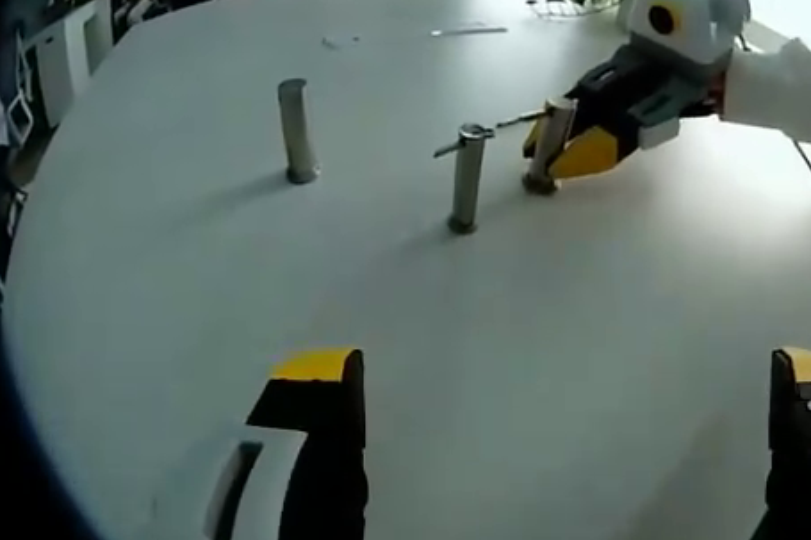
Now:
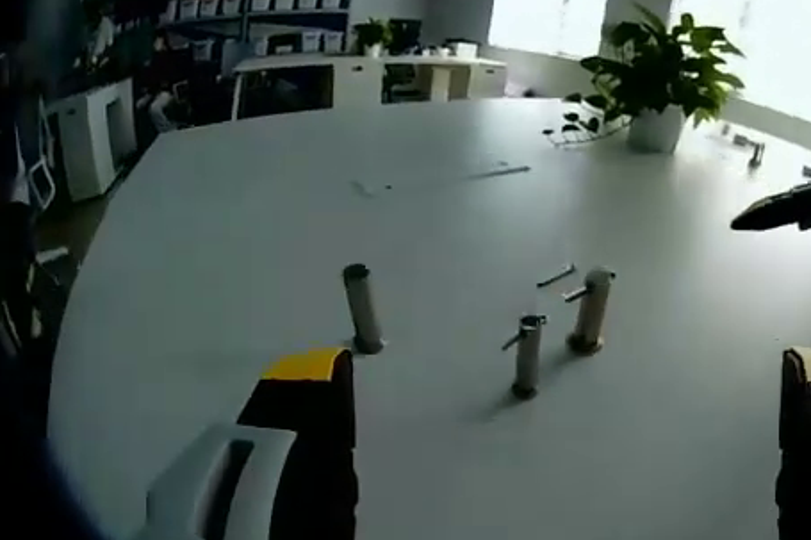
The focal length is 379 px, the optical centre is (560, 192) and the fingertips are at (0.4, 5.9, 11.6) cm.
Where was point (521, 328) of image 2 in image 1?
[461, 136]
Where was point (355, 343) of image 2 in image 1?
[288, 174]
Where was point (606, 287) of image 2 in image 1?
[568, 113]
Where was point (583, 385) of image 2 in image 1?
[533, 226]
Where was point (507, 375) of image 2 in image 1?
[443, 206]
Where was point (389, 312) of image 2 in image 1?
[326, 146]
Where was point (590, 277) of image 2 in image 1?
[553, 101]
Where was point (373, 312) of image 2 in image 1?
[307, 135]
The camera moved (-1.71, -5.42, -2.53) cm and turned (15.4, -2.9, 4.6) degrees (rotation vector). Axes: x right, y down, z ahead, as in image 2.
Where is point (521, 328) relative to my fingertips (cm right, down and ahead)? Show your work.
Same point in image 1: (461, 136)
Lens distortion: too large to triangulate
Depth by eye ≈ 20.8 cm
Right of the camera ≈ -2.3 cm
Down from the camera ≈ 7.9 cm
From the fingertips = (right, down, depth) - fingertips = (-2.3, 7.9, 20.8) - (0.4, 5.9, 11.6) = (-2.7, 2.0, 9.2) cm
Between the fingers? no
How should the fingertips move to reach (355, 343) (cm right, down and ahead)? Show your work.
Same point in image 1: (288, 174)
Lens distortion: too large to triangulate
Depth by eye ≈ 23.7 cm
Right of the camera ≈ -15.4 cm
Down from the camera ≈ 11.3 cm
From the fingertips = (right, down, depth) - fingertips = (-15.4, 11.3, 23.7) - (0.4, 5.9, 11.6) = (-15.8, 5.4, 12.1) cm
Between the fingers? no
